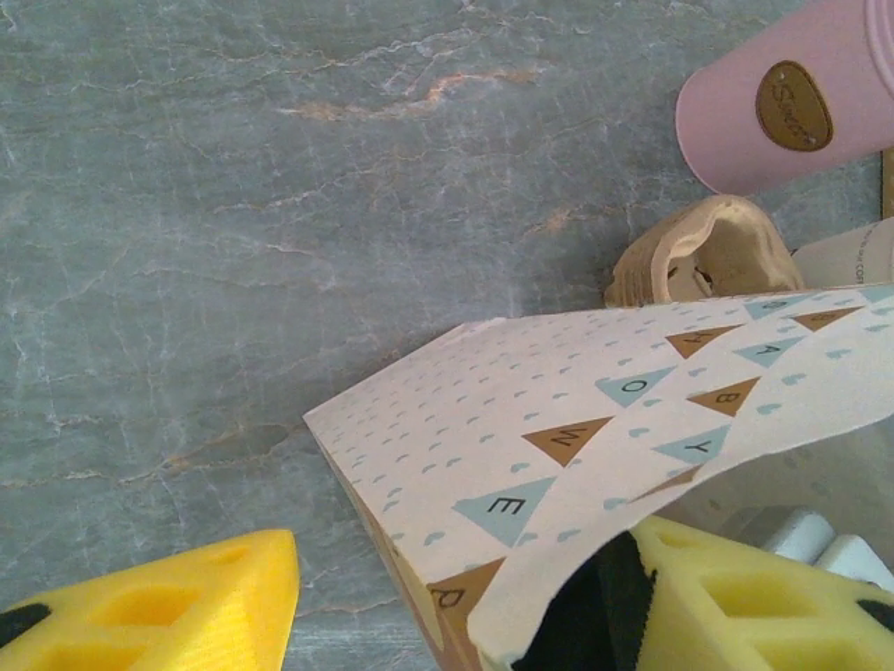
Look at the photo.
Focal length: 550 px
the paper bag at (587,420) depth along approach from the fingertips: 2.9cm
lateral gap from the fingertips to the paper bag at (587,420): right by 3.0cm
the paper bag at (587,420) vertical alignment error from the tool axis, hand camera: up by 0.5cm
